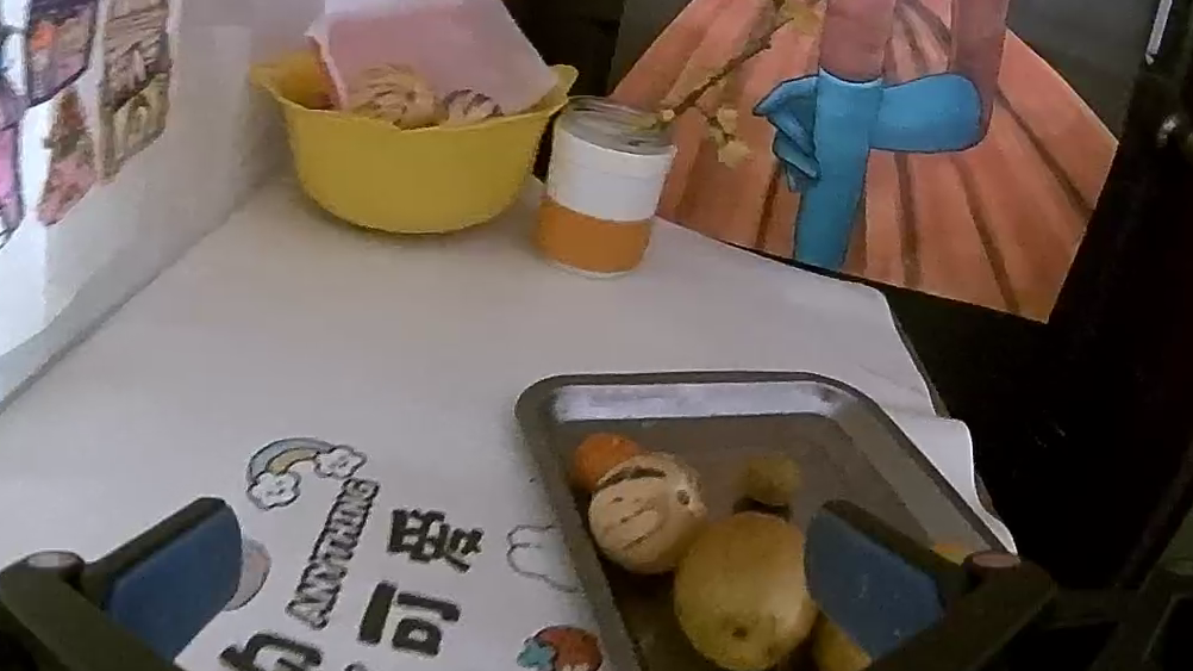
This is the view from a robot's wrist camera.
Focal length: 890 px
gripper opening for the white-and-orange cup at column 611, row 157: 8 cm
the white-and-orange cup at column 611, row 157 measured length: 12 cm
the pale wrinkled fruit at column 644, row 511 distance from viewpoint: 33 cm
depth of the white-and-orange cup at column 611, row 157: 56 cm
